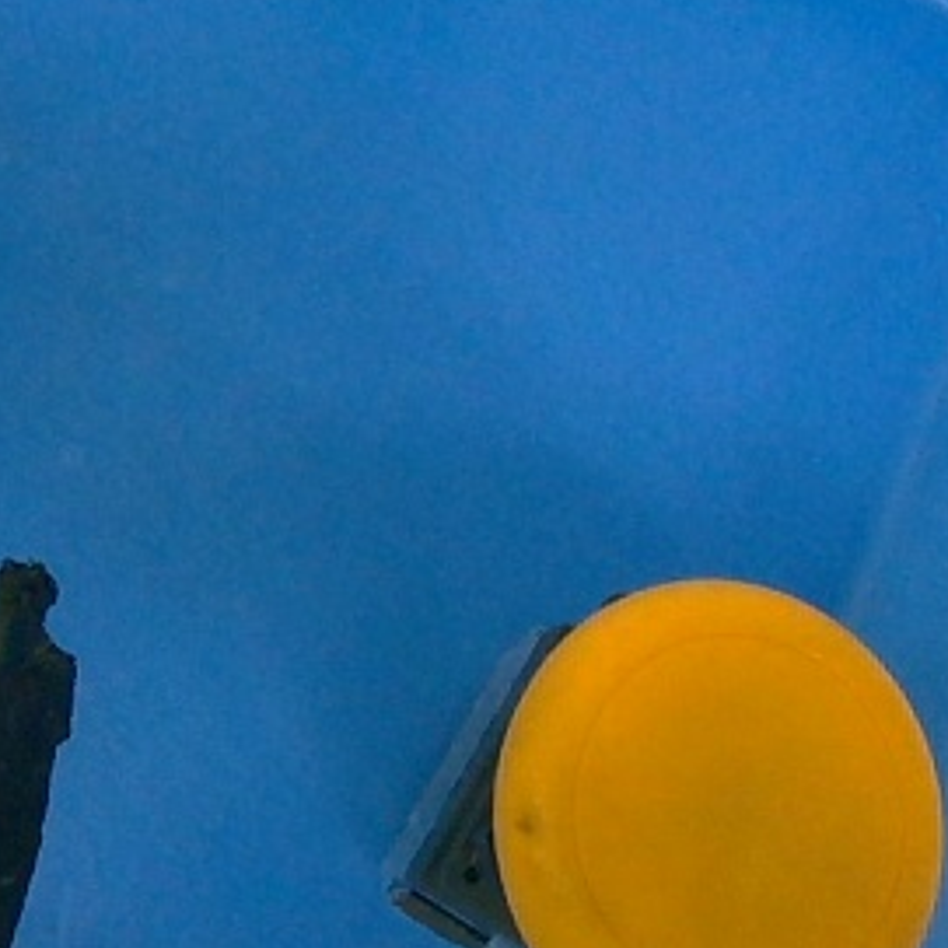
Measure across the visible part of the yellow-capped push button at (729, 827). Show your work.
Actual size ≈ 3.7 cm
Edge pixels: (494, 827), (942, 827)
Size in pixels = 942 - 494 = 448 px
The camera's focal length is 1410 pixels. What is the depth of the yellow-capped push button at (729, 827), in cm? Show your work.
Distance = focal length · actual size / size in pixels = 1410 · 3.7 / 448 = 11.6 cm
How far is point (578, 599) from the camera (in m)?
0.193
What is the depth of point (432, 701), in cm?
18.4
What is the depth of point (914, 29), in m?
0.239
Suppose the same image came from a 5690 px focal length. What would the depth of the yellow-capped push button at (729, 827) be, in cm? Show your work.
Distance = focal length · actual size / size in pixels = 5690 · 3.7 / 448 = 47.0 cm
